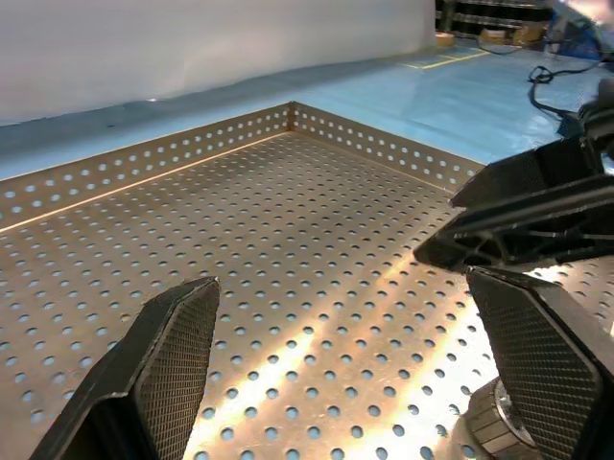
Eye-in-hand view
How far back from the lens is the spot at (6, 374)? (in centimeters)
20.4 centimeters, roughly.
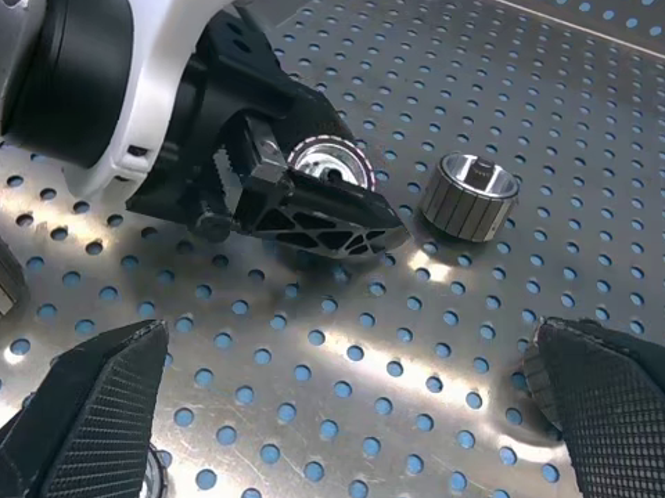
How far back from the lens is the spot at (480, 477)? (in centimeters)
18.8 centimeters, roughly.
